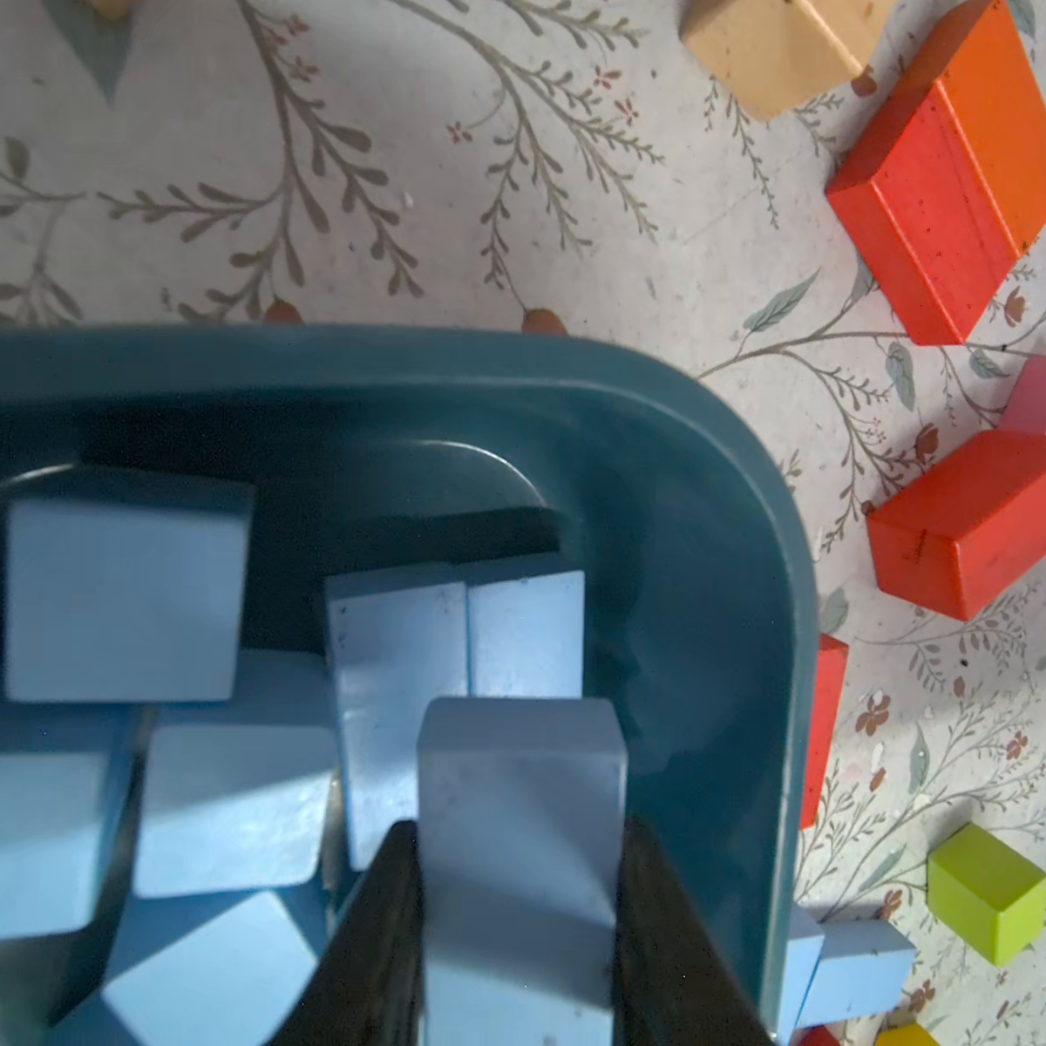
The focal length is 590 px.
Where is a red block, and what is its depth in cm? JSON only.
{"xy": [995, 506], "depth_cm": 17.0}
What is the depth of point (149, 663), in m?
0.09
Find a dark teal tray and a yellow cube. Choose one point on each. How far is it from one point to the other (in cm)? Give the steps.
Dark teal tray: at (413, 444), depth ≈ 12.5 cm
Yellow cube: at (988, 895), depth ≈ 22.8 cm
Gap across the image ≈ 25.4 cm
Depth gap = 22.8 − 12.5 = 10.3 cm
Straight-line distance = √(gap across the image² + depth gap²) = √(25.4² + 10.3²) = 27.4 cm
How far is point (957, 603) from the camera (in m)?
0.17
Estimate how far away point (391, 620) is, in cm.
11.4
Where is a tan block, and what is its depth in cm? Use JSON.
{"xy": [779, 49], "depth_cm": 11.9}
